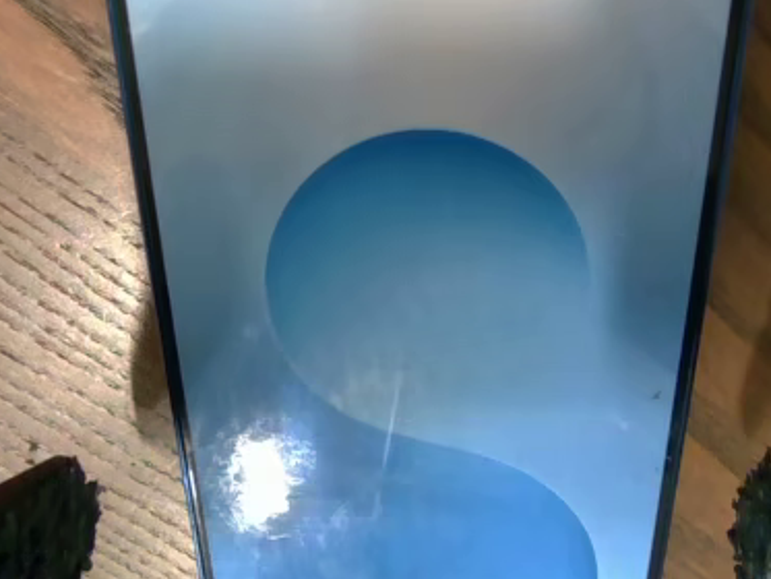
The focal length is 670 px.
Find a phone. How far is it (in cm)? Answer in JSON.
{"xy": [426, 67], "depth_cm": 8.1}
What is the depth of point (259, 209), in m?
0.087
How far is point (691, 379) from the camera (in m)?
0.100
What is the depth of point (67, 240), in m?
0.097
